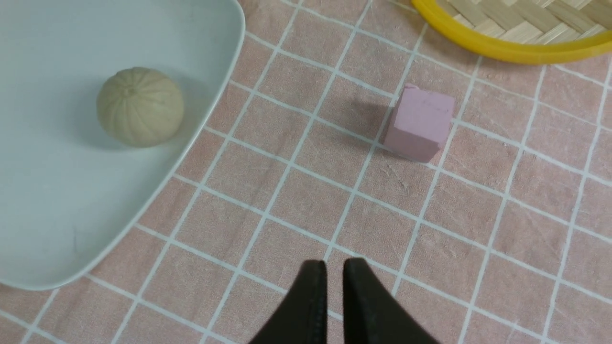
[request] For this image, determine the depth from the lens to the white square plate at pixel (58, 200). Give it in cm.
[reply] 28.5cm
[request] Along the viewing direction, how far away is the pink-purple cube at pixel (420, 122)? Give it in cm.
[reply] 27.6cm
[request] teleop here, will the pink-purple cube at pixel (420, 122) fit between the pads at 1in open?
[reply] No
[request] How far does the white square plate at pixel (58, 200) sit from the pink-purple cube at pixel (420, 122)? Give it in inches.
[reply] 9.5in
